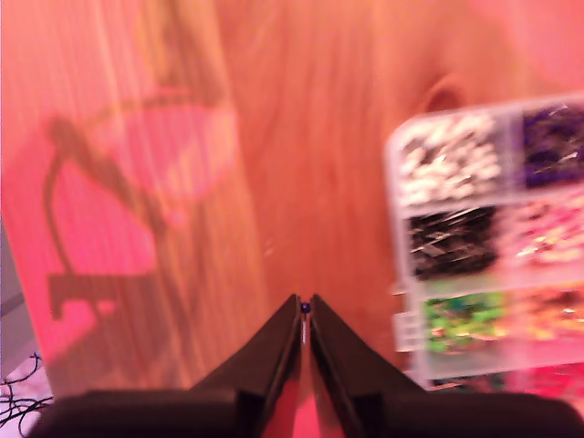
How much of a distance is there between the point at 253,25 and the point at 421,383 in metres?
0.123

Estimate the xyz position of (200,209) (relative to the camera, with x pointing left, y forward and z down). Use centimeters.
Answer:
(3.3, 13.8, -0.4)

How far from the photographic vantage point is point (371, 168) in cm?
13.4

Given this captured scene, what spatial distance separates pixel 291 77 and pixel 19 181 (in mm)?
97

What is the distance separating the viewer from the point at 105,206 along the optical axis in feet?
0.458

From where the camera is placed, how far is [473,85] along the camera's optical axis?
0.128m

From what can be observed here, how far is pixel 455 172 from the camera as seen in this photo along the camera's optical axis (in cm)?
12.5

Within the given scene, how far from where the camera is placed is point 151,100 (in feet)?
0.436

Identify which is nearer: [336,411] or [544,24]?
[336,411]

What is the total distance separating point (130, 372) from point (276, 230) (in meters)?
0.075

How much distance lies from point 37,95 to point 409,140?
0.390ft

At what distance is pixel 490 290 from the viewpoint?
129 mm

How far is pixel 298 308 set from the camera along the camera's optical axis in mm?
119

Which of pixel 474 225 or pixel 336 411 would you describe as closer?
pixel 336 411

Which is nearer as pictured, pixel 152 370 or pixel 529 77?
pixel 529 77

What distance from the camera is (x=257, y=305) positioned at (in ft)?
0.470

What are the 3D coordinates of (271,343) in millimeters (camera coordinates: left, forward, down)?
(6, 97, 29)

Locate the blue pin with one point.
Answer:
(306, 307)
